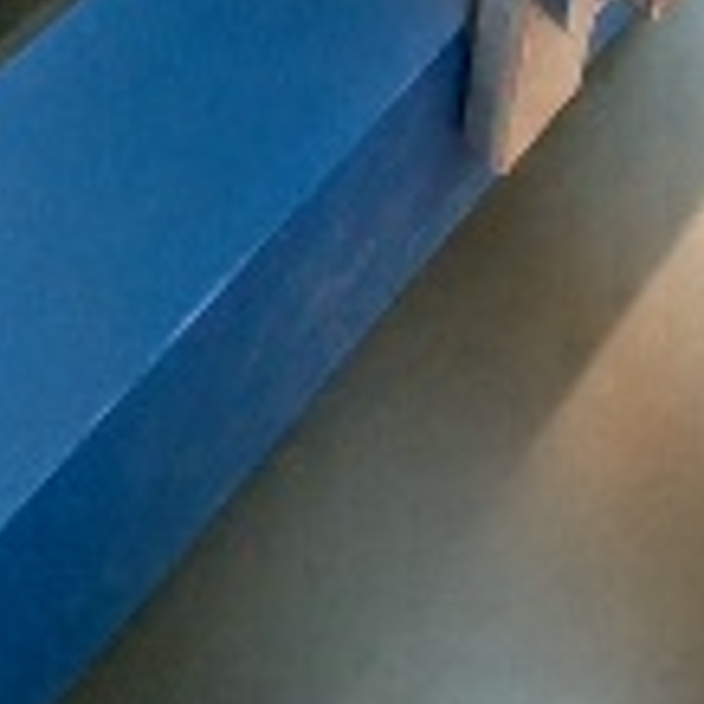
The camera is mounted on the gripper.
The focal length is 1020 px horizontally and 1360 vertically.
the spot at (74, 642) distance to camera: 137 mm
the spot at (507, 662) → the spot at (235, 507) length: 42 mm
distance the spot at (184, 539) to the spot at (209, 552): 4 mm
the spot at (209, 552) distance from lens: 150 mm
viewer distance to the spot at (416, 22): 140 mm
